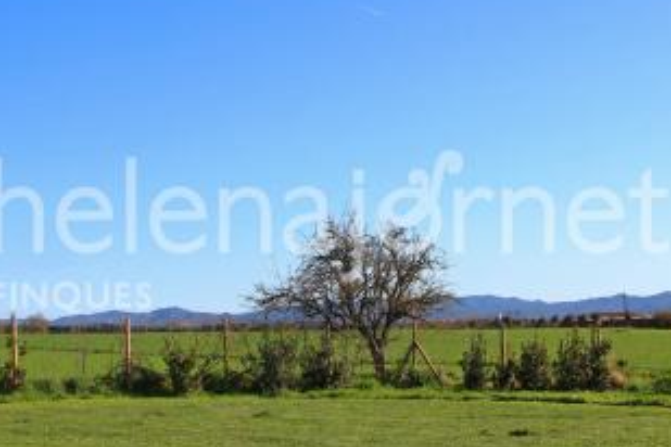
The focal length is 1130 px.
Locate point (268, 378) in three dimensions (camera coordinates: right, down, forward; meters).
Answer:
(-1.77, 4.09, 29.66)

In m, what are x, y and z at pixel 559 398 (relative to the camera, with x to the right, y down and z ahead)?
(5.14, 4.02, 25.90)

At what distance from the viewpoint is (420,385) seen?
31.1 meters

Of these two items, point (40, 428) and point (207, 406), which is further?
point (207, 406)

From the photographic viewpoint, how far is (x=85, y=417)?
20.1 metres

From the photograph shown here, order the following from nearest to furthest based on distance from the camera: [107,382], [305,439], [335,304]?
[305,439], [107,382], [335,304]

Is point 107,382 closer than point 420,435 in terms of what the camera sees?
No

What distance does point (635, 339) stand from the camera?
216 ft

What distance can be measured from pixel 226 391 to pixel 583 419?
43.2 feet

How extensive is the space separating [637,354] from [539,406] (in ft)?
90.6

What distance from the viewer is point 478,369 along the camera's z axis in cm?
3047

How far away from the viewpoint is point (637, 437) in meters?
15.3

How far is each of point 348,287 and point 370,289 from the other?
750 mm

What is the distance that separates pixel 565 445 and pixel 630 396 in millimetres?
13035

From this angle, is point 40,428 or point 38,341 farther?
point 38,341

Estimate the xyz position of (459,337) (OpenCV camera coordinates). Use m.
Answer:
(7.40, 6.83, 67.48)

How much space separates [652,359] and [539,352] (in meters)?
16.9

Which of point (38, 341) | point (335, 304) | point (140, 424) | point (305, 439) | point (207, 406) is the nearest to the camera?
point (305, 439)

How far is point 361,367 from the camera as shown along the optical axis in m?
36.3

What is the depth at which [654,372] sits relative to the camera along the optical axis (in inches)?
1310

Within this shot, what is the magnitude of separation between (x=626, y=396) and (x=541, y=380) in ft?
11.6

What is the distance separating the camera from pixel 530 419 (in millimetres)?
18897

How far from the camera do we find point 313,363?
30.6 metres
